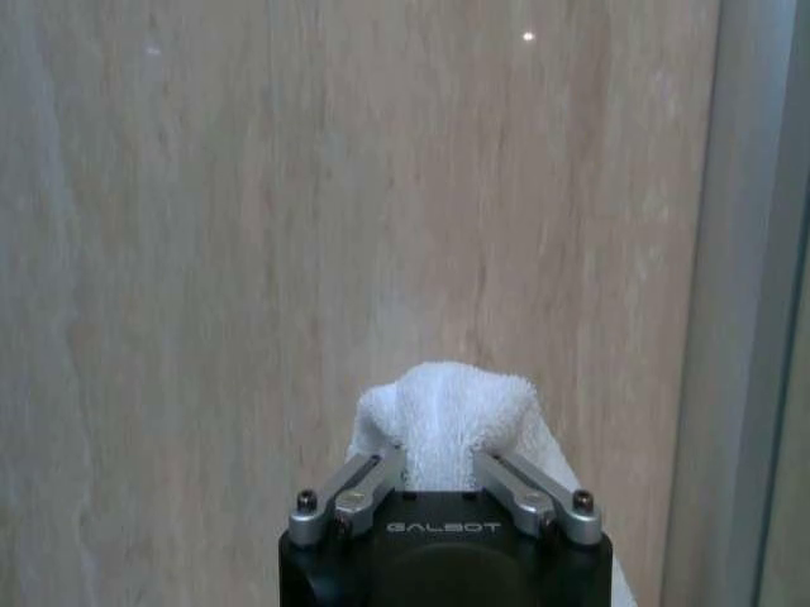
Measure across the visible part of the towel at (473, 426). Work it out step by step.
Physical size ≈ 8.6 cm
Endpoints: (355, 426), (546, 426)
Apparent size = 546 − 355 = 191 px
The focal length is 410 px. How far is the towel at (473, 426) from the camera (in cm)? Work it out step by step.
Distance from the camera = focal length × physical size ÷ apparent size = 410 × 8.6 ÷ 191 = 18.5 cm
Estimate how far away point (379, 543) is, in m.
0.122
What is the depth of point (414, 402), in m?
0.178
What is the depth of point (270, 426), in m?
0.221
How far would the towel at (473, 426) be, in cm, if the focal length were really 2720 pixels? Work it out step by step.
Distance from the camera = focal length × physical size ÷ apparent size = 2720 × 8.6 ÷ 191 = 122.5 cm
